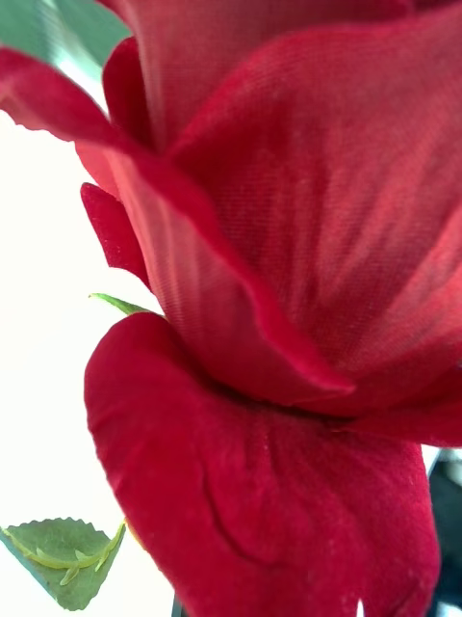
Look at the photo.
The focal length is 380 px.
From the camera, how far is the point at 38,23 (cm)?
Answer: 19.6 cm.
Tell me the distance between the camera and the point at 38,19. [cm]
Answer: 19.5 cm.
